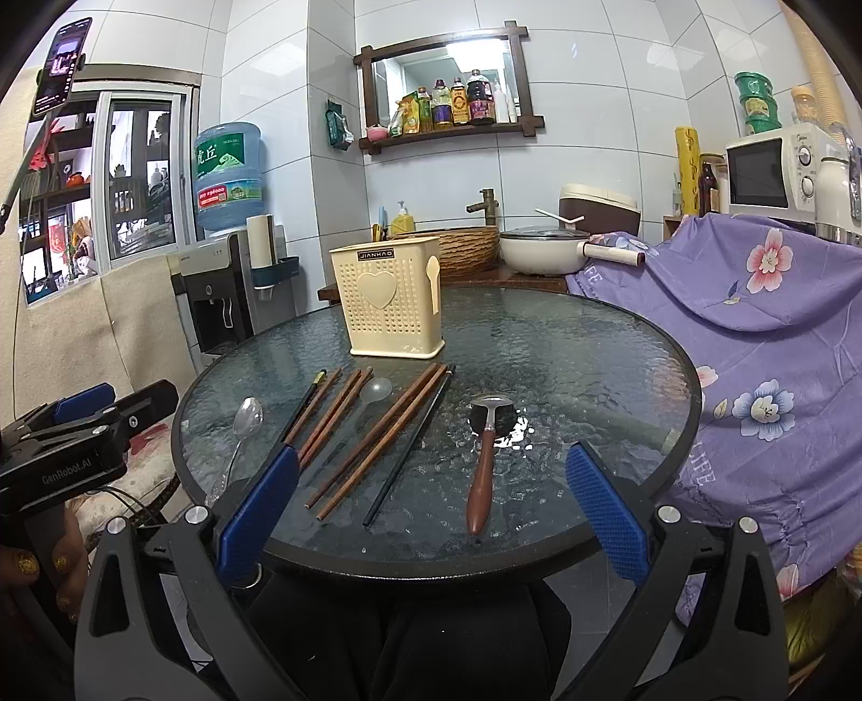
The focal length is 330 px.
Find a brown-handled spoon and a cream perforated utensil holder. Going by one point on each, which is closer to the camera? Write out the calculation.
Brown-handled spoon: at (480, 490), depth: about 20.2 cm
Cream perforated utensil holder: at (387, 281), depth: about 41.8 cm
Comparison: 20.2 < 41.8
Answer: brown-handled spoon
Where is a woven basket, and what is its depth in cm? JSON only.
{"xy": [468, 249], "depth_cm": 96.5}
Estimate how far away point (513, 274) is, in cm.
97.4
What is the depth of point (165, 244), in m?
0.920
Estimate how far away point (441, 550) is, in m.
0.174
